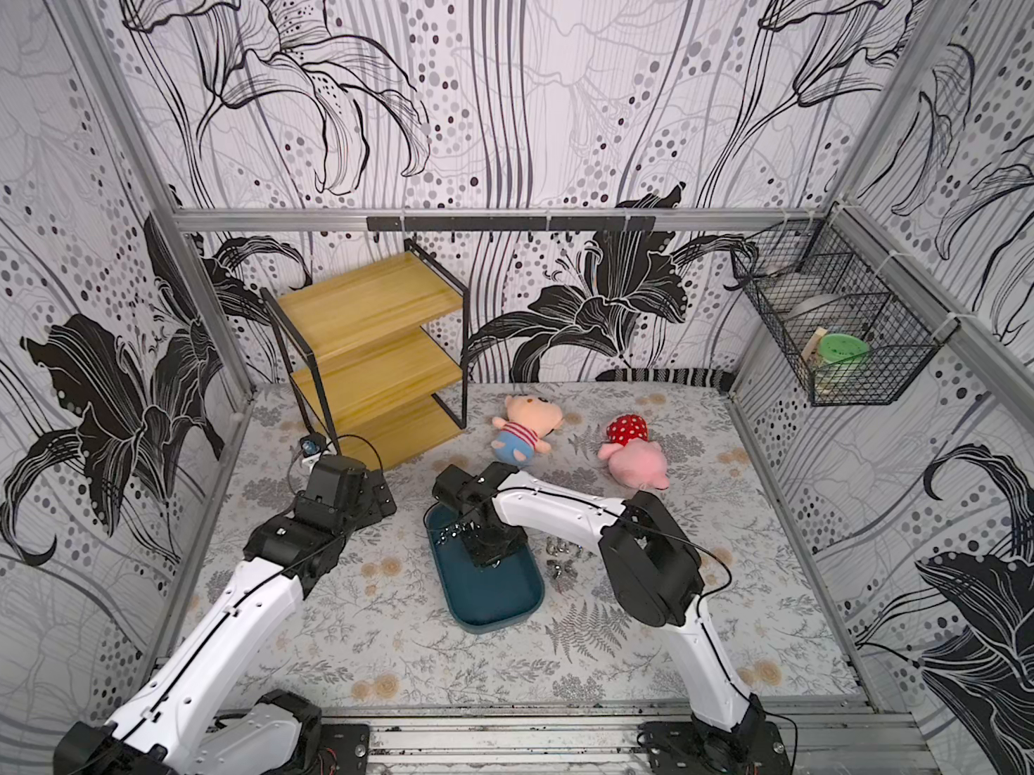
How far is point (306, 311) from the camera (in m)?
0.878
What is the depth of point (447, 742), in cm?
77.1
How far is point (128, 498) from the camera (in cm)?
84.9
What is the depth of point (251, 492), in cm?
105.2
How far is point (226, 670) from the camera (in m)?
0.448
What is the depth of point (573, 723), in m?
0.793
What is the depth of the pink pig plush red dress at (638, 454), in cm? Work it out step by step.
Real size ≈ 18.3 cm
Edge pixels: (607, 423), (670, 486)
Apparent size = √((670 − 607)² + (486 − 423)²) = 89 px
Focal length ≈ 510 px
Distance from the camera = focal length × real size / apparent size = 510 × 18.3 / 89 = 104.9 cm
